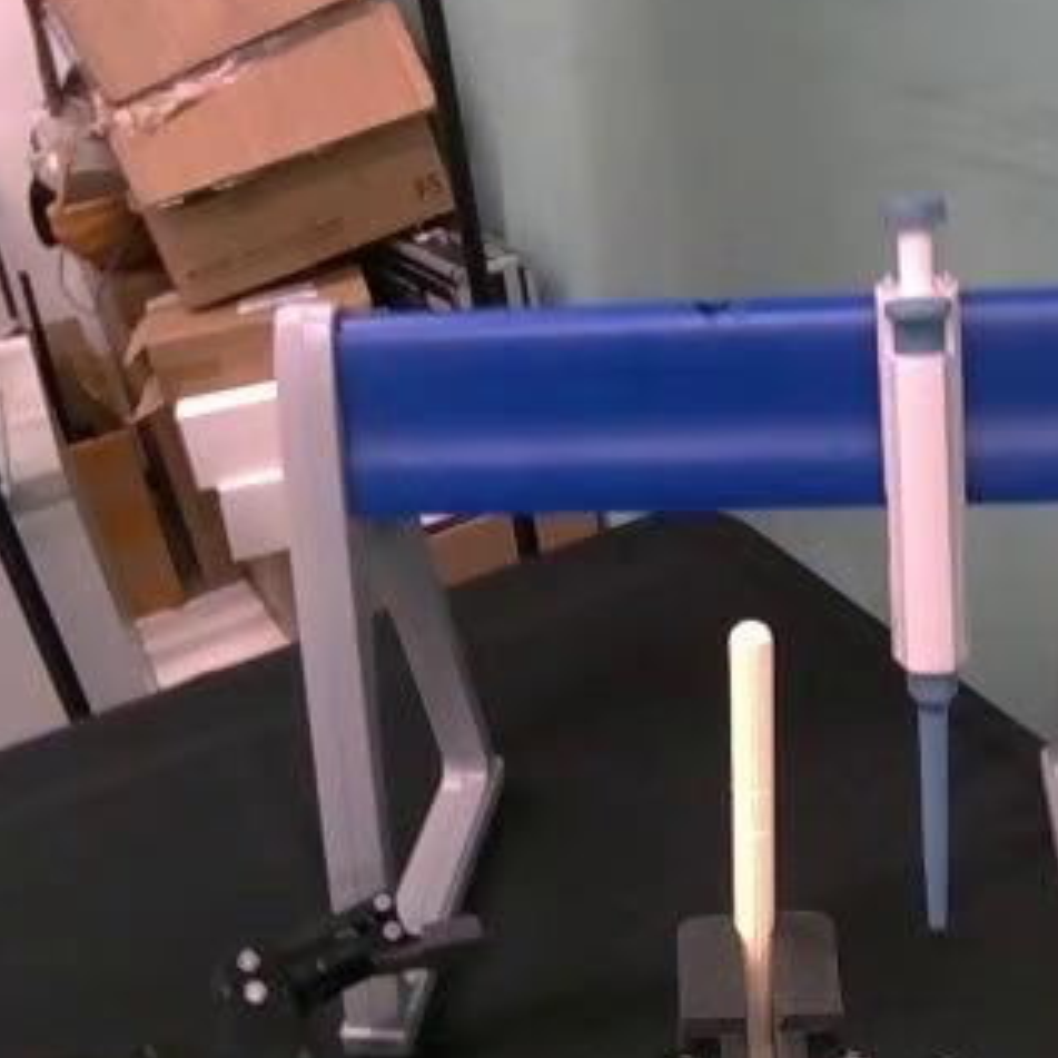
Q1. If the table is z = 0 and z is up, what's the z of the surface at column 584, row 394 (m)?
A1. It's 0.244 metres up.

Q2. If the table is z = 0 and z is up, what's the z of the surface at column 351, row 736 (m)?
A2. Its height is 0.132 metres.

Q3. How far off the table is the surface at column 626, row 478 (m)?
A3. It's 0.216 metres up.

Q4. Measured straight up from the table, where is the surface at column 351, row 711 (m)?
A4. It's 0.141 metres up.

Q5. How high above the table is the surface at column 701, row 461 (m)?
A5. Its height is 0.221 metres.

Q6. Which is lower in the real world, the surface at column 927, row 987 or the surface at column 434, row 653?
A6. It's the surface at column 927, row 987.

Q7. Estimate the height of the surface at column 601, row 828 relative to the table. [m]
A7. Its height is 0.000 metres.

